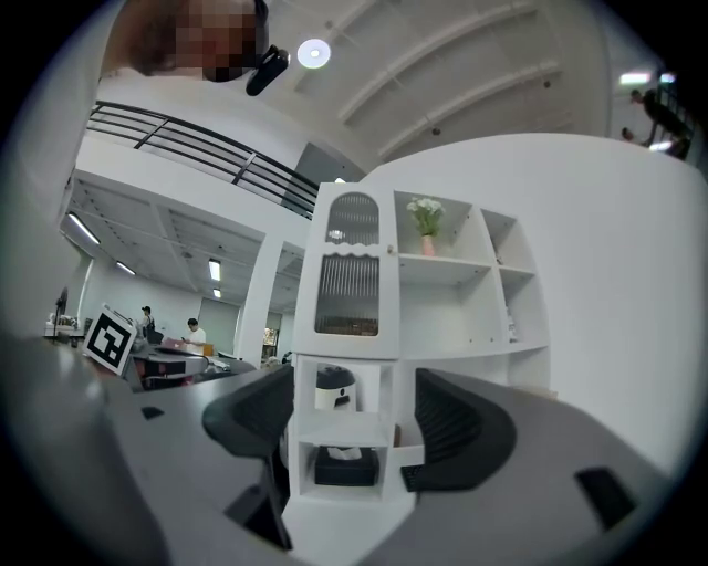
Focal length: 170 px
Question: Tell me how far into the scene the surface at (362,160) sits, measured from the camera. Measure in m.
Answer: 3.584 metres

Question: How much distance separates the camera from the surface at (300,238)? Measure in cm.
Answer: 199.6 centimetres

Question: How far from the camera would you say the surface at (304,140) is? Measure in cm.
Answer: 268.0 centimetres

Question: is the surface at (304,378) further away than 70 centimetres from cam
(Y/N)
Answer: N

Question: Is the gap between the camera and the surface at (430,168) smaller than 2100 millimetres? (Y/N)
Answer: Y

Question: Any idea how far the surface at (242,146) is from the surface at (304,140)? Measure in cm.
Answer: 146.4 centimetres

